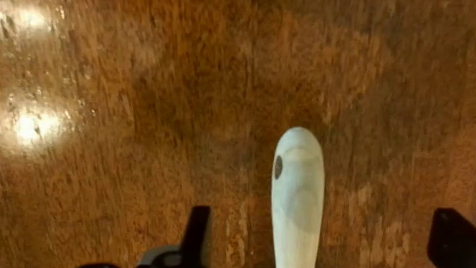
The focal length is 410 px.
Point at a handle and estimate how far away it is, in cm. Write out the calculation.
Location: (299, 177)
Edges: (272, 218), (321, 222)
Apparent size = √((321 − 272)² + (222 − 218)²) = 49 px
Actual size ≈ 2.2 cm
Distance = focal length × actual size / apparent size = 410 × 2.2 / 49 = 18.4 cm
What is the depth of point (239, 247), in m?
0.223
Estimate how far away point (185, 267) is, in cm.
11.2
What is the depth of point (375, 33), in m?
0.188
